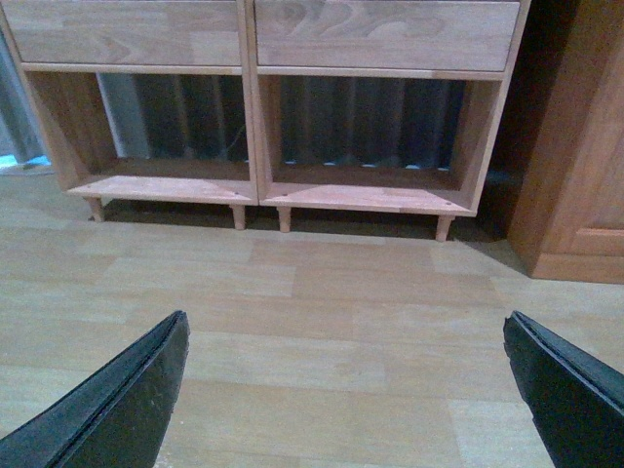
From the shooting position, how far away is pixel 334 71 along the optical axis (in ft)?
2.997

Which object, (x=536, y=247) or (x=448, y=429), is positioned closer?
(x=448, y=429)

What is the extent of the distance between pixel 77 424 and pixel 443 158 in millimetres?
1390

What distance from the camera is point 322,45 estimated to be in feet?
2.901

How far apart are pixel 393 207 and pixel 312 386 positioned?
1.942ft

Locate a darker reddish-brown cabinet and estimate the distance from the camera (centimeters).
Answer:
(575, 175), 85.8 centimeters

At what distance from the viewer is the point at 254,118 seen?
0.999 metres

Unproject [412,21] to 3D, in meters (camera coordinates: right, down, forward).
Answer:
(0.219, -0.470, 0.836)

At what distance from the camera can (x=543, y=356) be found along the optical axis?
85 millimetres

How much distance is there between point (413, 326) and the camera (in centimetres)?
84.6

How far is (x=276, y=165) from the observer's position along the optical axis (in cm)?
125.4

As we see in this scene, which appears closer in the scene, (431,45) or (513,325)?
(513,325)

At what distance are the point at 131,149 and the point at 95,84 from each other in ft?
0.830

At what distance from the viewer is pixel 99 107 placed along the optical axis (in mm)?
1232

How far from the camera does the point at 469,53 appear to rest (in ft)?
2.818

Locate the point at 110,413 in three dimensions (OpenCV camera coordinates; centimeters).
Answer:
(-3.6, 3.1, 6.8)

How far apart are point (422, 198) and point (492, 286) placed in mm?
333

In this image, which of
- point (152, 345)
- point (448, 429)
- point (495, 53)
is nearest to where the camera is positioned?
point (152, 345)
